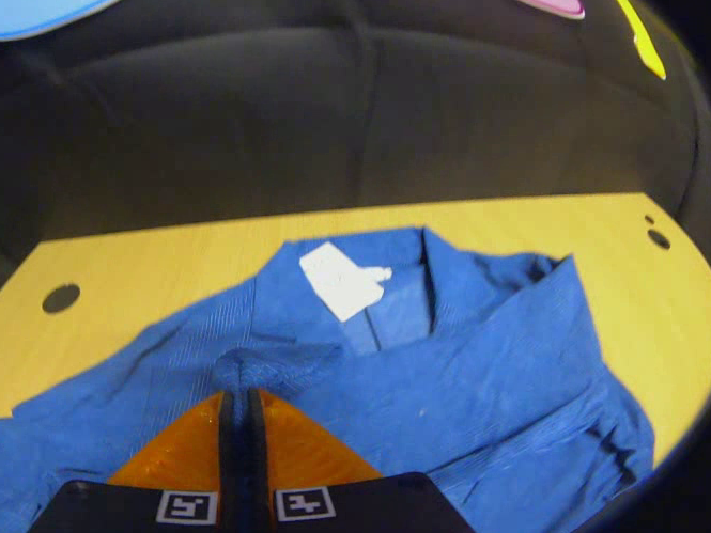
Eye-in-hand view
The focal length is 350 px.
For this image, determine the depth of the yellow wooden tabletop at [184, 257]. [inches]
Roughly 14.3 in.
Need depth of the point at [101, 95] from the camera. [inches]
The point at [101, 95] sits about 9.7 in away.
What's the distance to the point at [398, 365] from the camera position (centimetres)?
Roughly 24.4 cm from the viewpoint.
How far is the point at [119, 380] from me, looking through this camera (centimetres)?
Estimated at 20.8 cm.
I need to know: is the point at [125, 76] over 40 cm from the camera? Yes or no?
no
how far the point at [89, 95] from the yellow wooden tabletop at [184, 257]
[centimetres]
roughly 24.9 cm
